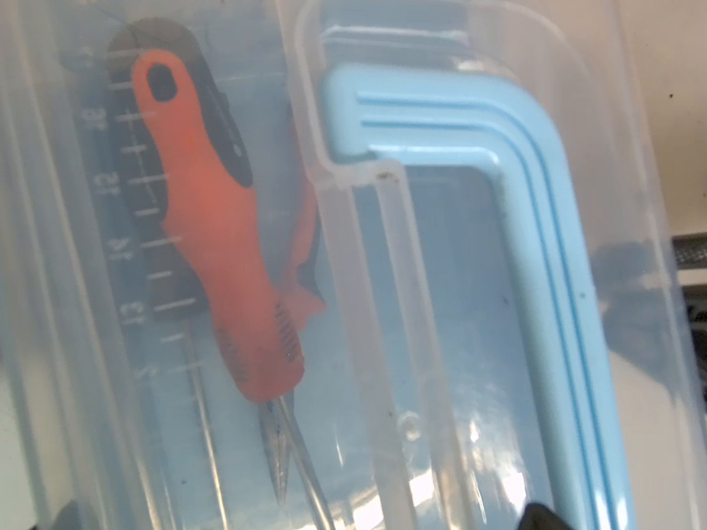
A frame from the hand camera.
Input: How far back from the lens is the spot at x=629, y=136? Roughly is fine.
Output: About 28 centimetres.
Input: How distant is the spot at x=686, y=81 from the spot at x=638, y=154? Roughly is fine.
Output: Roughly 6 centimetres in a straight line.
Input: Which one's further back, the spot at x=638, y=154 or the spot at x=2, y=480?
Output: The spot at x=638, y=154 sits farther back.
Input: What depth does the camera see the spot at x=625, y=76 at? Roughly is fine.
Output: About 28 centimetres from the camera.
Input: What's the camera depth reading for the spot at x=686, y=81? Roughly is fine.
Output: 29 centimetres or so.
